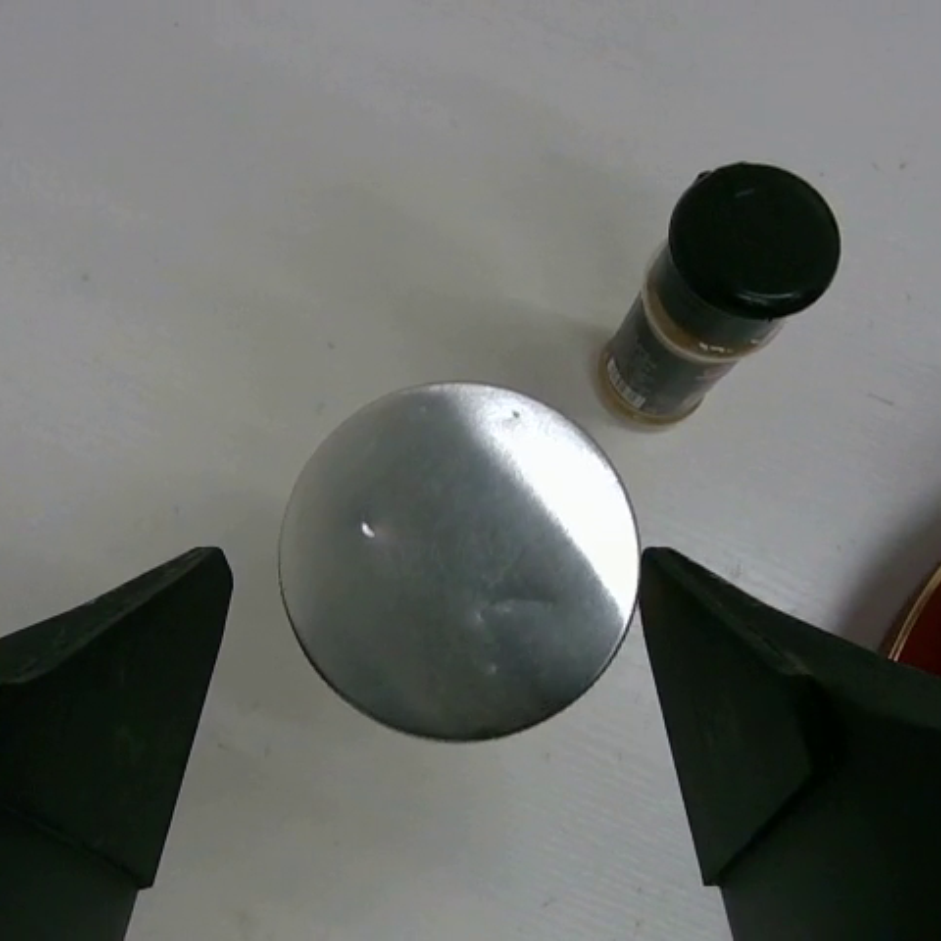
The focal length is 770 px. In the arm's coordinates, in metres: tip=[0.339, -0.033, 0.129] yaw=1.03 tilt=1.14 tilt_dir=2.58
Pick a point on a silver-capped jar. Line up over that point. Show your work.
Silver-capped jar: pixel (459, 559)
Where the gripper would land: (429, 566)
Gap right in the image ≈ 0.004 m
Gap up in the image ≈ -0.003 m
Image right, in the arm's axes = (cos(yaw), sin(yaw)) = (cos(1.03), sin(1.03)) = (0.515, 0.857)
Image up, in the arm's axes = (-sin(yaw), cos(yaw)) = (-0.857, 0.515)
Move = gap right × image right + gap up × image up = 0.004 × (0.515, 0.857) + (-0.003) × (-0.857, 0.515) = (0.005, 0.002) m
Goal = tip + move = (0.339, -0.033) + (0.005, 0.002) = (0.344, -0.031) m
Distance to move = √(0.005² + 0.002²) = 0.005 m
Lined up to begin with (within 0.02 m)? 0.005 < 0.02, so yes
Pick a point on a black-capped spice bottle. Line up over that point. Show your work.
Black-capped spice bottle: pixel (714, 295)
Where the gripper would land: (429, 566)
Gap right in the image ≈ 0.068 m
Gap up in the image ≈ 0.066 m
Image right, in the arm's axes = (cos(yaw), sin(yaw)) = (cos(1.03), sin(1.03)) = (0.515, 0.857)
Image up, in the arm's axes = (-sin(yaw), cos(yaw)) = (-0.857, 0.515)
Move = gap right × image right + gap up × image up = 0.068 × (0.515, 0.857) + 0.066 × (-0.857, 0.515) = (-0.022, 0.092) m
Goal = tip + move = (0.339, -0.033) + (-0.022, 0.092) = (0.317, 0.059) m
Distance to move = √((-0.022)² + 0.092²) = 0.095 m
Lined up to begin with (within 0.02 m)? 0.095 ≥ 0.02, so no
